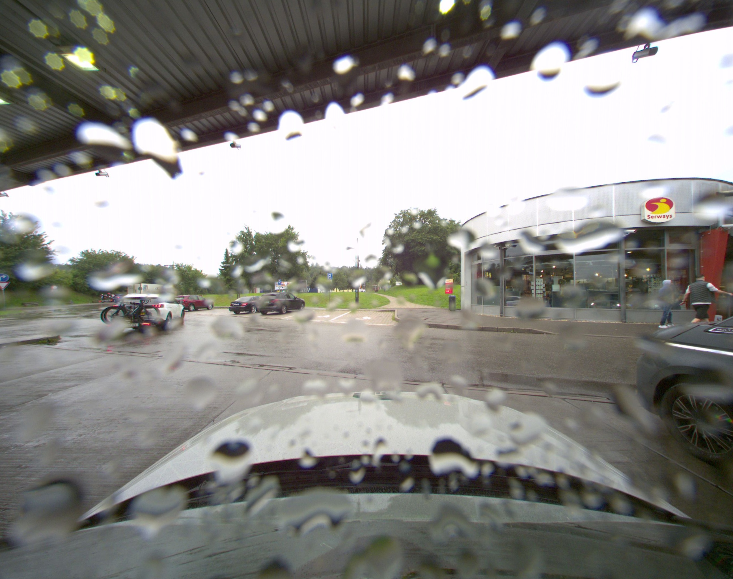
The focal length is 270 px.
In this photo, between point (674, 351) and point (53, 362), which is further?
point (53, 362)

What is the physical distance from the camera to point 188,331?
11120 mm

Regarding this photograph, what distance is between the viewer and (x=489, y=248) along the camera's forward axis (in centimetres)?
1539

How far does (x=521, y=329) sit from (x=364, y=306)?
51.4 ft

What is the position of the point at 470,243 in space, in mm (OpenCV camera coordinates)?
(5732, -2522, 15809)

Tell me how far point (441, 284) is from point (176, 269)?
66983 mm

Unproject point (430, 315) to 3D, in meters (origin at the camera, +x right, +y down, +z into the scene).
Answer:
(3.07, 1.44, 14.34)

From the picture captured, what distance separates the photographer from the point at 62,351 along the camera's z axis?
7.31m

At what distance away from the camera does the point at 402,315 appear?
1495cm

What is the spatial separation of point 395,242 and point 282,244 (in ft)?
69.7

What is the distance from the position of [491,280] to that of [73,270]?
7260 cm

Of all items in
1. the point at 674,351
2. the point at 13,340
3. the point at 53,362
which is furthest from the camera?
the point at 13,340

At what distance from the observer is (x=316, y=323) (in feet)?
45.5

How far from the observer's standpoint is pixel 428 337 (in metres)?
8.75

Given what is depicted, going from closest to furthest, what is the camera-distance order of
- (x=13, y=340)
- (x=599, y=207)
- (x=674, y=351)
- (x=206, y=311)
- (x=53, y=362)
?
(x=674, y=351)
(x=53, y=362)
(x=13, y=340)
(x=599, y=207)
(x=206, y=311)

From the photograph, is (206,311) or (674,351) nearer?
(674,351)

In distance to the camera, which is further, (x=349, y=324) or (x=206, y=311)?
(x=206, y=311)

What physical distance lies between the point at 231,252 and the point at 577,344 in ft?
186

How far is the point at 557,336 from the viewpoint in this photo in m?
8.61

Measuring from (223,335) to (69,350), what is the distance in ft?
12.2

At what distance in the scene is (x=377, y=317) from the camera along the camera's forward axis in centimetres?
1570

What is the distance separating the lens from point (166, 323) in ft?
37.5

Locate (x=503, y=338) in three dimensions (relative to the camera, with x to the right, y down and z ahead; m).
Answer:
(4.02, 1.54, 8.39)
